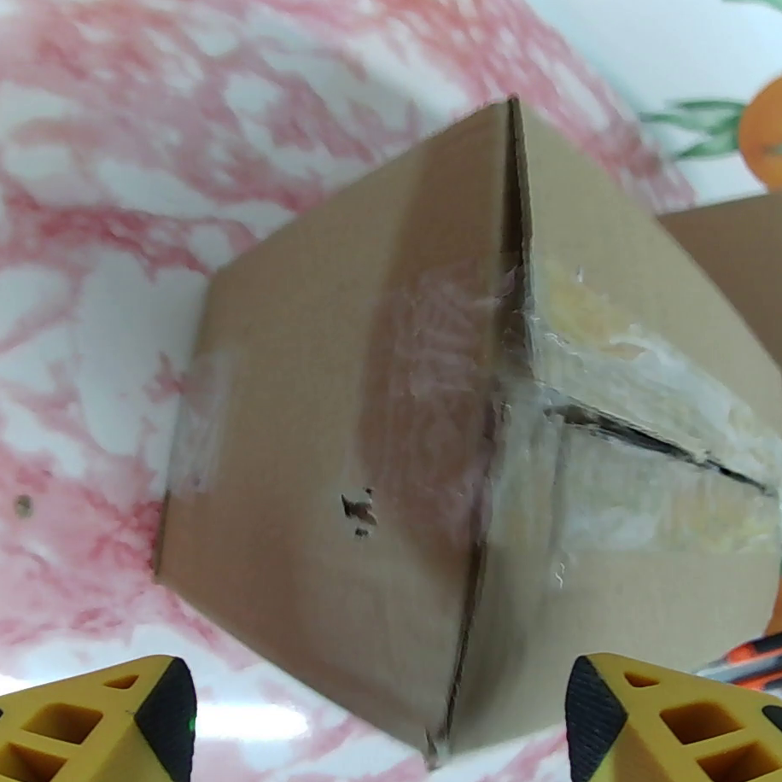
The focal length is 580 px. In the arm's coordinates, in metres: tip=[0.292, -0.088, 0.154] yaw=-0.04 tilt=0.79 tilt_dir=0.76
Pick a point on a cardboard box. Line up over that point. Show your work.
Cardboard box: at (485, 439)
Going straight down, the gripper lands at: (133, 538)
Gap right in the image ≈ 0.020 m
Gap up in the image ≈ 0.040 m
Image right, in the arm's axes = (cos(yaw), sin(yaw)) = (cos(-0.04), sin(-0.04)) = (0.999, -0.040)
Image up, in the arm's axes = (-sin(yaw), cos(yaw)) = (0.040, 0.999)
Move = gap right · image right + gap up · image up = 0.020 · (0.999, -0.040) + 0.040 · (0.040, 0.999) = (0.022, 0.039) m
Goal = tip + move = (0.292, -0.088) + (0.022, 0.039) = (0.314, -0.049) m
Length of the move = √(0.022² + 0.039²) = 0.045 m
Already lined up (within 0.02 m)? 0.045 ≥ 0.02, so no
